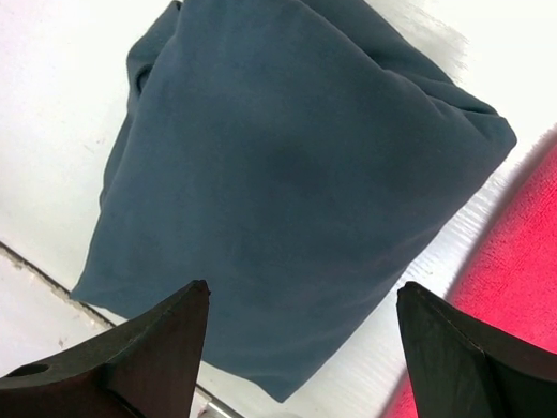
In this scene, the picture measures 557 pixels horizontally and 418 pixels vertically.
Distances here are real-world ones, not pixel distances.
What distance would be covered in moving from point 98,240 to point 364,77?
0.519 feet

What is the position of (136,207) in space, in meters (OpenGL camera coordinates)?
(-0.069, 0.001, -0.211)

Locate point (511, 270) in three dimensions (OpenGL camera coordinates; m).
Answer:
(0.116, -0.030, -0.199)

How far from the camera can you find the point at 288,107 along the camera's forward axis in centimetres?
17.6

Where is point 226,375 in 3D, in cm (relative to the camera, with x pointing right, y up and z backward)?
(-3.8, -12.1, -30.3)

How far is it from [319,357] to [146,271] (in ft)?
0.371

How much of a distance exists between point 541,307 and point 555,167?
0.074 m

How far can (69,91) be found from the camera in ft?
0.892

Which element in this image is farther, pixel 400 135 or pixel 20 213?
pixel 20 213

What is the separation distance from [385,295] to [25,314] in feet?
0.945

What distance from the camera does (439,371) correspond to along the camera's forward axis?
0.100 meters

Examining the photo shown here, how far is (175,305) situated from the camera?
11.8cm

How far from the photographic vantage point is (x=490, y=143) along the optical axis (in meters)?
0.166

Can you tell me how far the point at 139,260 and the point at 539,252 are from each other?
20.2 centimetres

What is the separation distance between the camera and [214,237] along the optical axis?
0.212 metres

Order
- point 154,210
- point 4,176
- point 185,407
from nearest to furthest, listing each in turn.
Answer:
point 185,407 → point 154,210 → point 4,176

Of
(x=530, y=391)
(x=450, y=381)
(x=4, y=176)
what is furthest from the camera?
(x=4, y=176)

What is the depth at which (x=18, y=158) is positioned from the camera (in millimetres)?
303

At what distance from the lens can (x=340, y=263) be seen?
0.207 meters

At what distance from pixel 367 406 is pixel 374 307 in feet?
0.276

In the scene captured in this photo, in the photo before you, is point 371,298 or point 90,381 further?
point 371,298

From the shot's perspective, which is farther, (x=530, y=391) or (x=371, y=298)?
(x=371, y=298)

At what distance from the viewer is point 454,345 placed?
0.295ft
